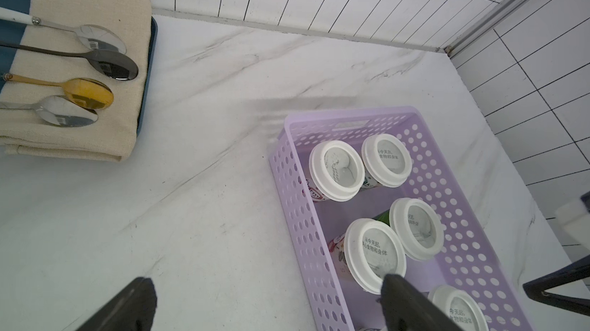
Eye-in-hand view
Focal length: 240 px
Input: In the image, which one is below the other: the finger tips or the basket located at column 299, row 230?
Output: the finger tips
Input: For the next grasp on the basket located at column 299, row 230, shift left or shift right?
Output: right
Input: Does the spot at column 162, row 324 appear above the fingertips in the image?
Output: no
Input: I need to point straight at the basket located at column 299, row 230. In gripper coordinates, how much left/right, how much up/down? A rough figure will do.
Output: right 5 cm, down 12 cm
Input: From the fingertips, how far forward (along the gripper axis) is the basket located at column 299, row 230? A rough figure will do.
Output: 15 cm
